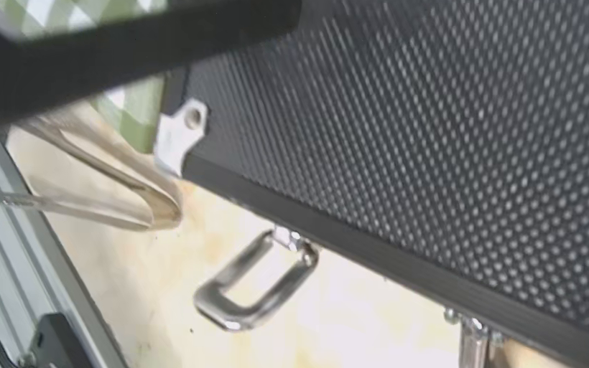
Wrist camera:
From the viewpoint of this photo, the spot at <215, 112> is sixteen centimetres away.
Checking the spot at <549, 124> against the spot at <434, 361>, the farther from the camera turns out to be the spot at <434, 361>.
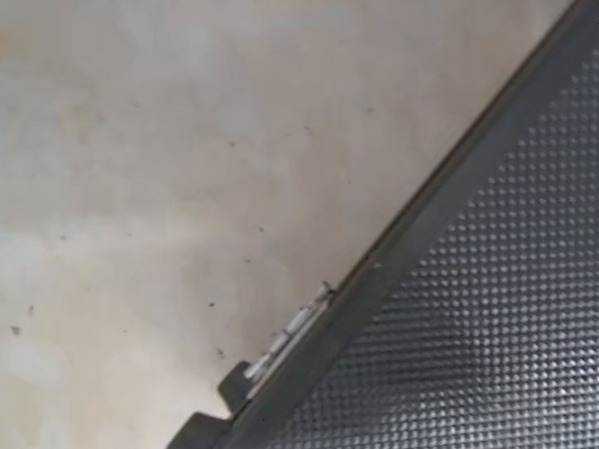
From the viewpoint of this photo, the spot at <397, 284> is eleven centimetres away.
Checking the spot at <582, 288> against the spot at <217, 150>, the farther from the camera turns out to be the spot at <217, 150>.
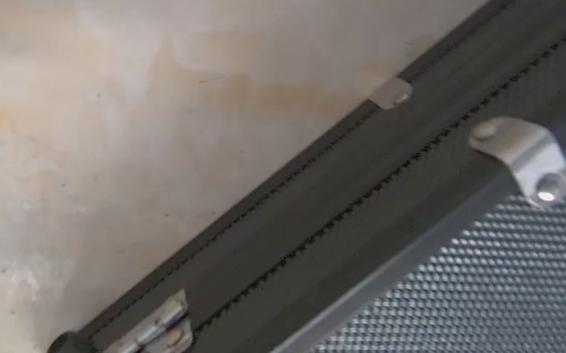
From the viewpoint of this photo, the spot at <418, 330> is thirteen centimetres away.
Checking the spot at <157, 187> against the spot at <32, 100>, the farther from the camera turns out to be the spot at <157, 187>.
